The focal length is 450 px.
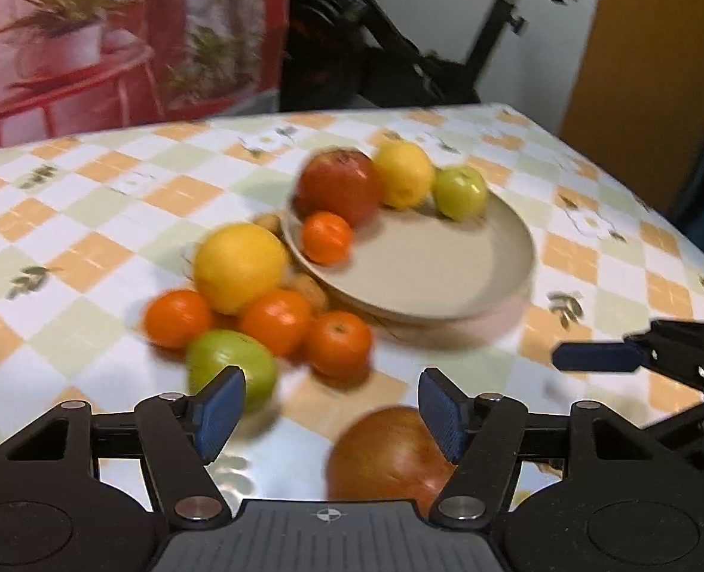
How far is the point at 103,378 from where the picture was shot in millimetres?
229

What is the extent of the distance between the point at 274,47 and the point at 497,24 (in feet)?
2.178

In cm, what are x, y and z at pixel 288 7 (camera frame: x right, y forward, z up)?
(-19.3, 121.1, 88.2)

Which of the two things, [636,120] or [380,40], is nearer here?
[636,120]

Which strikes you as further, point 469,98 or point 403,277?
point 469,98

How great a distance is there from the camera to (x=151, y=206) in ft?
1.161

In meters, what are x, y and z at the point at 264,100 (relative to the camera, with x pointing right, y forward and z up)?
(-0.270, 1.297, 0.581)

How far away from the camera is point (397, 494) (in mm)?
146

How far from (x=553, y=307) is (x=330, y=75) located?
1240mm

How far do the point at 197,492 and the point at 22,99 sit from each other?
0.902 meters

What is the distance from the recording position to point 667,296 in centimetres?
34.2

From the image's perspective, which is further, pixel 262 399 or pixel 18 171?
pixel 18 171

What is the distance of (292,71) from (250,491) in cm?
143.2

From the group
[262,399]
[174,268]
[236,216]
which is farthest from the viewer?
[236,216]

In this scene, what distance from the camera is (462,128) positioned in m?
0.555

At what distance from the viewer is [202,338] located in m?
0.215

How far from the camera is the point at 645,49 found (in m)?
0.636

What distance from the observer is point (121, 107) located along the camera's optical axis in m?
0.851

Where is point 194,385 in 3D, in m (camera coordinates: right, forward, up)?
(-0.076, 0.204, -0.049)

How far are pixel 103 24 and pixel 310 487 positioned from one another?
3.074 ft

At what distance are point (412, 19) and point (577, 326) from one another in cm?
140.8

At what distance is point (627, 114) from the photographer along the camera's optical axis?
0.735m

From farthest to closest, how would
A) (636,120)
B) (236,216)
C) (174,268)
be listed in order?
(636,120)
(236,216)
(174,268)
